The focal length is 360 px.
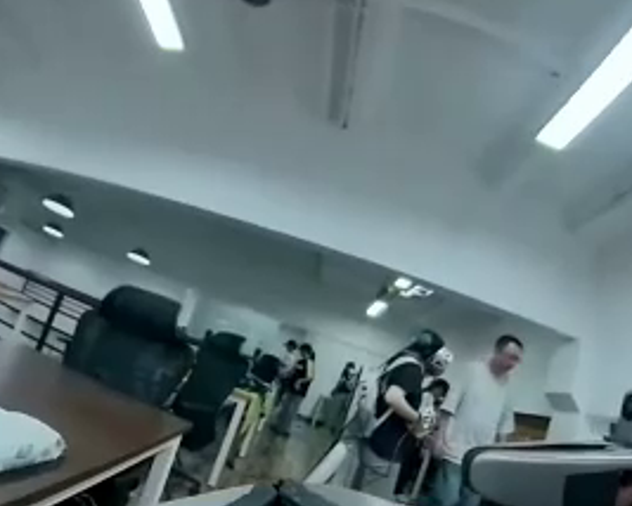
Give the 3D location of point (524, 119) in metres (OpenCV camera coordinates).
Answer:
(1.699, -1.116, 2.756)

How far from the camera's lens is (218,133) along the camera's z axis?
3405mm

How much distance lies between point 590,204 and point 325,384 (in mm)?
3569

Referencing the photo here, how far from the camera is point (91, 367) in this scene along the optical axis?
1153 millimetres

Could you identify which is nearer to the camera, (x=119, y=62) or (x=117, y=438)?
(x=117, y=438)

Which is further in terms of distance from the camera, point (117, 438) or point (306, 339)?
point (306, 339)

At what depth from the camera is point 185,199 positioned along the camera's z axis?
3.184 metres

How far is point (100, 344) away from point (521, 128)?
11.041 feet

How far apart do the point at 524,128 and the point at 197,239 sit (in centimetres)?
405.4

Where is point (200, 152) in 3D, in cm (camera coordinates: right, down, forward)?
(-109.5, -99.8, 333.9)

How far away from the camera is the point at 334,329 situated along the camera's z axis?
4682 mm

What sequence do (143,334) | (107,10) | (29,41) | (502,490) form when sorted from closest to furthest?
(502,490), (143,334), (107,10), (29,41)

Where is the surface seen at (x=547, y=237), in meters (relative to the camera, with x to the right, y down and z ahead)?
(2.219, -0.197, 3.230)

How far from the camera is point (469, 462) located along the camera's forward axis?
178 mm

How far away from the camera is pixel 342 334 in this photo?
467.5 centimetres

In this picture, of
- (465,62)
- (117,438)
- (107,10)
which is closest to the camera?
(117,438)

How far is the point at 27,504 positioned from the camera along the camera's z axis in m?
0.320

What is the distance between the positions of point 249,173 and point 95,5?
2371 millimetres

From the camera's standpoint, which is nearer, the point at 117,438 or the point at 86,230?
the point at 117,438

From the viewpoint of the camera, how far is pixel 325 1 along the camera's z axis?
2.408 meters

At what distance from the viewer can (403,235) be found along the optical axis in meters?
3.166

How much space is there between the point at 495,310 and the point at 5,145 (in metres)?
5.592

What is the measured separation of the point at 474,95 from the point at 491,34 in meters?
0.724
